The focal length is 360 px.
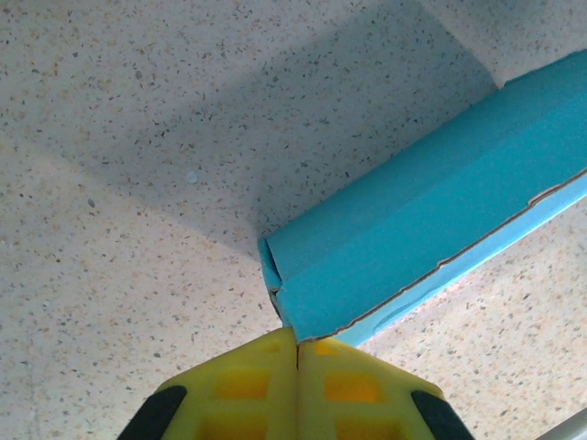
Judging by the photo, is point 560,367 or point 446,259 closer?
point 446,259

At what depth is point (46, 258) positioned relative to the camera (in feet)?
0.72

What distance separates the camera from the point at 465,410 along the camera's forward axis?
0.825 feet

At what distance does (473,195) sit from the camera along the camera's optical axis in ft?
0.34

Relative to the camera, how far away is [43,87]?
217 millimetres

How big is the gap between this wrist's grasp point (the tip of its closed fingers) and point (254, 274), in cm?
14.3

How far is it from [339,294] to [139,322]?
0.586ft

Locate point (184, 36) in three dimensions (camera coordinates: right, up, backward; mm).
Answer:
(-69, 116, -224)

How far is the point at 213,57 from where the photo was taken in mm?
226

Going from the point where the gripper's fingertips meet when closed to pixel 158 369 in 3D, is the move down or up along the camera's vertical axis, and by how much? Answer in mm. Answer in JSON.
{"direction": "down", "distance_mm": 63}

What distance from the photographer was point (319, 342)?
83mm

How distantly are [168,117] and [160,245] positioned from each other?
81 mm

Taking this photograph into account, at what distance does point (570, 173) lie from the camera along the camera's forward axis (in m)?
0.10

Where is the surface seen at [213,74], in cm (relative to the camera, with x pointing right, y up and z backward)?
(-5.1, 9.2, -22.6)

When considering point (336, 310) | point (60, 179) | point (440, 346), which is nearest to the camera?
point (336, 310)

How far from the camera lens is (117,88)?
221 millimetres

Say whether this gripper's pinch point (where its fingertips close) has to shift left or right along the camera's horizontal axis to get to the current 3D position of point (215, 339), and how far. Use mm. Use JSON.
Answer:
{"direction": "left", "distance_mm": 52}

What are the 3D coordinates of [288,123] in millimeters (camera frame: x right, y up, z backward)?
(-3, 63, -232)

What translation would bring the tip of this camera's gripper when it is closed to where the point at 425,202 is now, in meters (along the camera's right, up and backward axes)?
(0.039, 0.040, -0.017)

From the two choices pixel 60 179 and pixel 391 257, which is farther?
pixel 60 179

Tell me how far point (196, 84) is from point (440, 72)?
0.16 metres

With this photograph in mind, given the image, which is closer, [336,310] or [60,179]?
[336,310]

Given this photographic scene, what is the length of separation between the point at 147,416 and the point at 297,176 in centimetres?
19.0

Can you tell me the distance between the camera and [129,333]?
227mm

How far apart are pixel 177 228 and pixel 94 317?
7.7cm

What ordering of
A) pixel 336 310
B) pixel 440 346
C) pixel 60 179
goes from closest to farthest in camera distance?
pixel 336 310 < pixel 60 179 < pixel 440 346

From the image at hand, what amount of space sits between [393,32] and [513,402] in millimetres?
274
